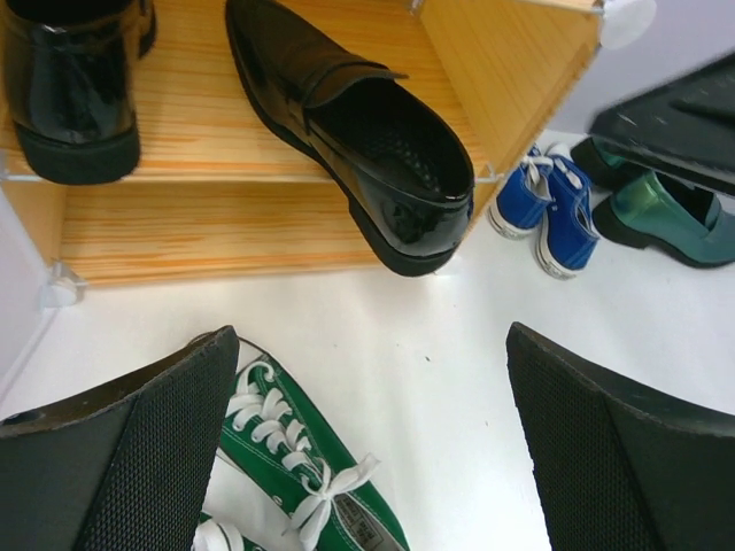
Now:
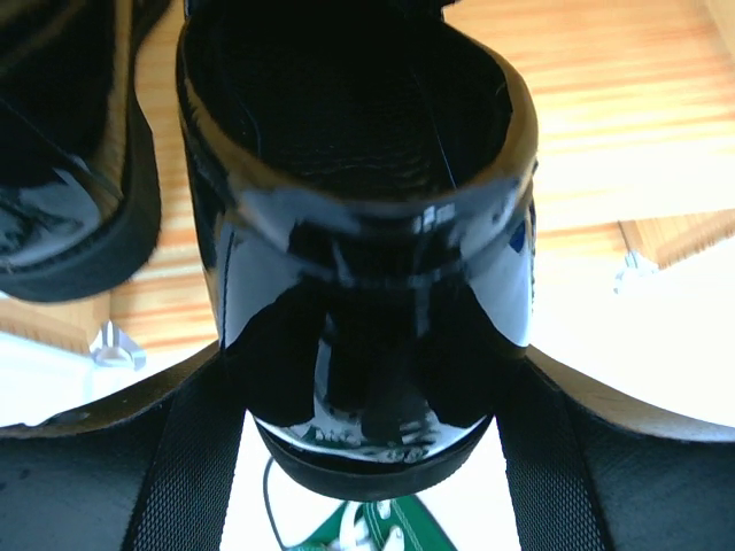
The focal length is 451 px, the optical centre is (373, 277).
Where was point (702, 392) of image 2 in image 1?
[488, 330]
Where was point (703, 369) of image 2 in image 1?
[488, 317]
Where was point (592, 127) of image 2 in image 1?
hidden
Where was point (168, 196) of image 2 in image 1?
[144, 143]
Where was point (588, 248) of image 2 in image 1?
hidden
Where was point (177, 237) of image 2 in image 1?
[150, 163]
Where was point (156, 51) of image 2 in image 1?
[139, 70]
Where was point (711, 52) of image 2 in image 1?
[459, 114]
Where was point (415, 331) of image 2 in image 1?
moved
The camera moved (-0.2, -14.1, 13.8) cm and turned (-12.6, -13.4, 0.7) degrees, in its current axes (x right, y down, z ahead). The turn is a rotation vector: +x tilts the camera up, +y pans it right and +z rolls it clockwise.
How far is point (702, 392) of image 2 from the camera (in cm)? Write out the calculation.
Match in image 1: (488, 330)
Lens distortion: small
Corrected for the turn = (488, 330) rotated by (12.6, 13.4, -0.7) degrees = (610, 228)
Disparity in y = 228 - 392 = -164 px
Pixels from centre = 228 - 277 = -49 px
Depth = (focal length * move down - pixels from centre * move ahead) / disparity = (451 * (-14.1) - (-49) * 13.8) / (-164) = (-6359.1 - (-676.2)) / (-164) = -5682.9 / (-164) = 34.7 cm
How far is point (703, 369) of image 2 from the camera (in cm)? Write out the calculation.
Match in image 1: (488, 317)
Lens distortion: small
Corrected for the turn = (488, 317) rotated by (12.6, 13.4, -0.7) degrees = (611, 214)
Disparity in y = 214 - 369 = -155 px
Pixels from centre = 214 - 277 = -63 px
Depth = (focal length * move down - pixels from centre * move ahead) / disparity = (451 * (-14.1) - (-63) * 13.8) / (-155) = (-6359.1 - (-869.4)) / (-155) = -5489.7 / (-155) = 35.4 cm
